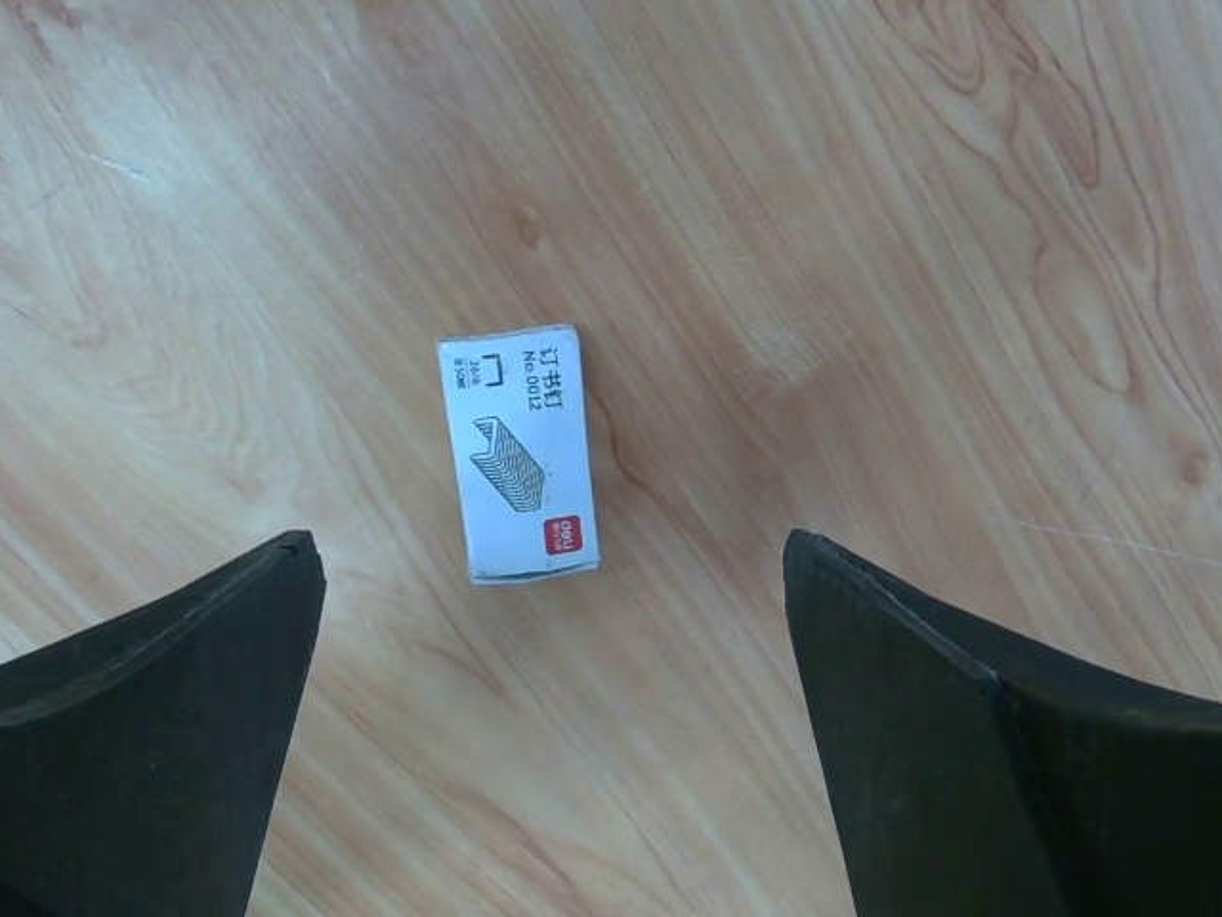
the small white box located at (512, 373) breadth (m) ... 0.03
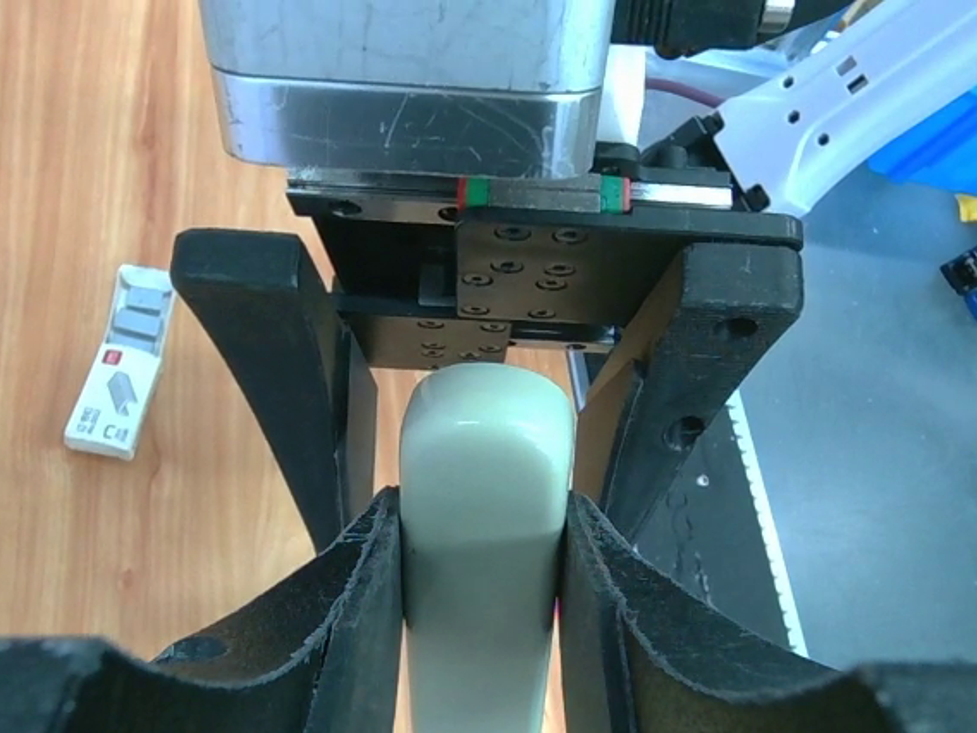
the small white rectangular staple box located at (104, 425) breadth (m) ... 0.03
